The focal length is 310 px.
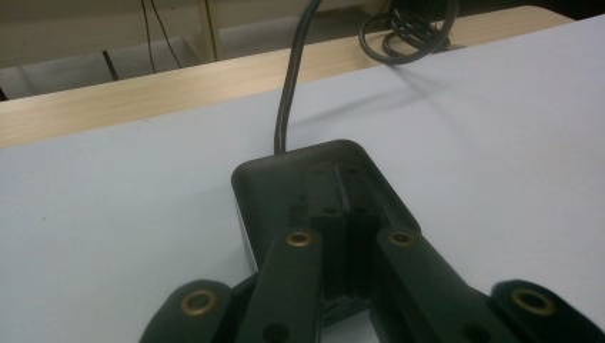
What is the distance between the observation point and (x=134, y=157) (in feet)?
0.68

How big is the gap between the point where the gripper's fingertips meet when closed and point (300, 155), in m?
0.03

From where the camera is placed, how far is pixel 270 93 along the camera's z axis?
10.25 inches

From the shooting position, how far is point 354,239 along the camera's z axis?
79mm

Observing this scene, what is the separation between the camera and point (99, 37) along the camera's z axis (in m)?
1.12

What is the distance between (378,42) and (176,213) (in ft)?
0.99

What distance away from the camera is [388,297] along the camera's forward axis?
0.07 m

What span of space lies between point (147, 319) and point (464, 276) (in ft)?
0.51

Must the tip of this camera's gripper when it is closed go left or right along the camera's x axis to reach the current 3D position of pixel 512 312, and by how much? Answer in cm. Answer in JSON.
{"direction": "right", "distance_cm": 2.7}

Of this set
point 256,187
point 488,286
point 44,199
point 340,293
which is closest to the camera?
point 340,293

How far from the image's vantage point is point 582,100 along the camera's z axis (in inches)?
10.82

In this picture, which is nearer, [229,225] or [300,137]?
[229,225]

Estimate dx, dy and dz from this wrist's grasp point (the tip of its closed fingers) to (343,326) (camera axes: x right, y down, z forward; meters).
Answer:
(0.009, 0.063, 0.028)

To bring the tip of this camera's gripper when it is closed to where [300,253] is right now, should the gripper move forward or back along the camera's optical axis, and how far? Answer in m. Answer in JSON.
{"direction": "back", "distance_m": 0.046}

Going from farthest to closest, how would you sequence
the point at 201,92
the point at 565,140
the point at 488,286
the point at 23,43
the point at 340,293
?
the point at 23,43, the point at 201,92, the point at 565,140, the point at 488,286, the point at 340,293

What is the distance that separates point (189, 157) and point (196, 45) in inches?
55.38

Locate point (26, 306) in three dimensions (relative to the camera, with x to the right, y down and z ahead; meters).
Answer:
(-0.127, 0.062, 0.142)

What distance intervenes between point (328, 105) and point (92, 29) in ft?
4.04

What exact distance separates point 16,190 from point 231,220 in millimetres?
133

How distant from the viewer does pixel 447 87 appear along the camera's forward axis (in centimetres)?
27.9

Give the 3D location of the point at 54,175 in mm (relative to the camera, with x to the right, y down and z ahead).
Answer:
(-157, 2, 194)

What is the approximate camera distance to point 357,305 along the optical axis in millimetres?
117

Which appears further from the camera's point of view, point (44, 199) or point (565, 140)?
point (565, 140)

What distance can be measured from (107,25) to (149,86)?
107.6cm

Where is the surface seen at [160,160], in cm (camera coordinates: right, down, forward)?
(-9.5, -0.7, 20.6)

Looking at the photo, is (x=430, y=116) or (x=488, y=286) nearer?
(x=488, y=286)

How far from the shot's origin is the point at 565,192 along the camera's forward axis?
20.2 cm
